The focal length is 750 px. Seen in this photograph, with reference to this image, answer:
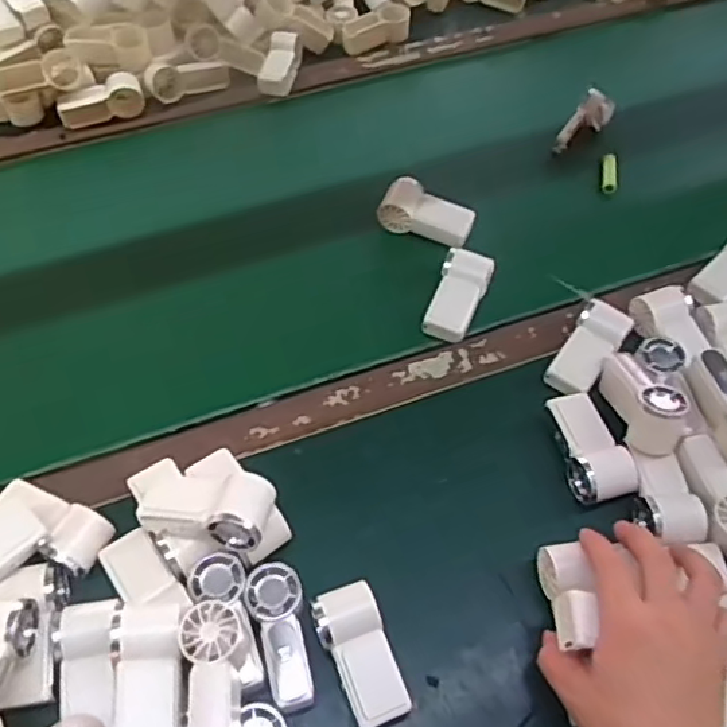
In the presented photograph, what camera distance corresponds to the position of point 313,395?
65.3 cm

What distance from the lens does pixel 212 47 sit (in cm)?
85.8

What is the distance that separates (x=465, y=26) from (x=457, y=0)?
0.07 m

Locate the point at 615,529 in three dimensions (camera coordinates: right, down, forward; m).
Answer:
(0.187, 0.123, 0.556)

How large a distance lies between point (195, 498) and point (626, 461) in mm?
332

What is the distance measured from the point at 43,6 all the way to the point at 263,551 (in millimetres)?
646

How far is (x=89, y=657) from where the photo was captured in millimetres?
507

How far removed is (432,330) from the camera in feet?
2.23

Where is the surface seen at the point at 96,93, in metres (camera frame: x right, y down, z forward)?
(-0.289, -0.291, 0.817)

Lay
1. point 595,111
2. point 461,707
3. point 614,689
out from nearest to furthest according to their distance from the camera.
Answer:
point 614,689, point 461,707, point 595,111

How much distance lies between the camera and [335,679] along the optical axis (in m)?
0.52

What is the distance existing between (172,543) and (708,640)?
1.187ft

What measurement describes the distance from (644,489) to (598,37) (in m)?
0.73

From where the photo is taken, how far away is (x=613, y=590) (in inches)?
19.81

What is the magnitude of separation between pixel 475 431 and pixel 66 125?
544 mm

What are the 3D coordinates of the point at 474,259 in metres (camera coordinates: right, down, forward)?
(0.101, -0.095, 0.686)

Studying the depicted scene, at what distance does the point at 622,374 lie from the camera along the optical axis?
0.62 meters

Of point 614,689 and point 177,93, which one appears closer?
point 614,689

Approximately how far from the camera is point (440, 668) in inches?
21.17

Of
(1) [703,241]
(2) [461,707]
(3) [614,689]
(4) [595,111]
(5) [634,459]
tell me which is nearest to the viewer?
(3) [614,689]

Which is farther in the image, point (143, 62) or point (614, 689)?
point (143, 62)

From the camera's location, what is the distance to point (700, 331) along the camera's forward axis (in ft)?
2.16

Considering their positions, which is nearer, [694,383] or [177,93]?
[694,383]
